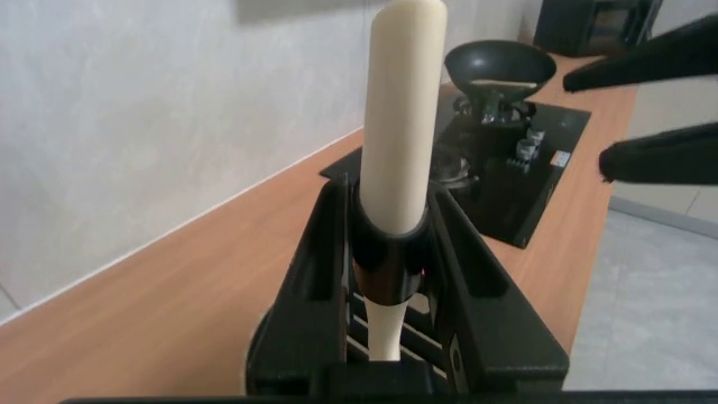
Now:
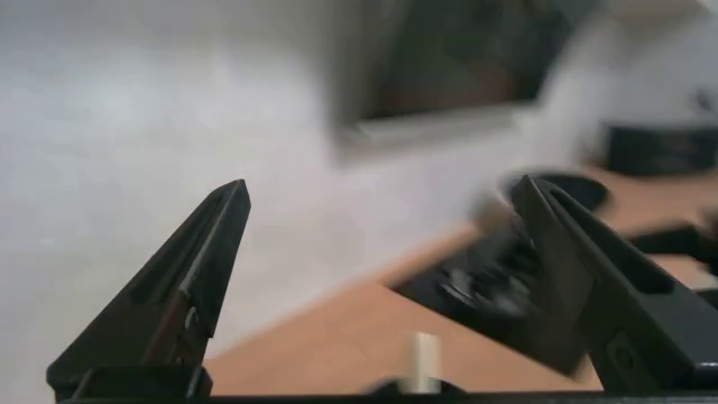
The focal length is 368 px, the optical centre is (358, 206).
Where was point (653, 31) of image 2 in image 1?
out of view
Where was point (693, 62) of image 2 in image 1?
out of view
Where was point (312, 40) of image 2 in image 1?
out of view
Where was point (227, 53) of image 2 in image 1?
out of view
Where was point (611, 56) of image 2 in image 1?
out of view
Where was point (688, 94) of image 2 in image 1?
out of view
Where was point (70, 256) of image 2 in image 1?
out of view
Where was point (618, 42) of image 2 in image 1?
out of view
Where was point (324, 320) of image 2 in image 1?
[243, 212]
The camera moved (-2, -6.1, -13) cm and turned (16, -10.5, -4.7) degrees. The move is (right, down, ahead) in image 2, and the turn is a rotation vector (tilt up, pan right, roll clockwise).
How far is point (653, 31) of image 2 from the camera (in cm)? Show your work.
Match in image 1: out of view, so can't triangulate
Estimated depth ≈ 143.0 cm
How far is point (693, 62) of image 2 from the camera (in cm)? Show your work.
Match in image 1: out of view, so can't triangulate
Estimated depth ≈ 142.8 cm
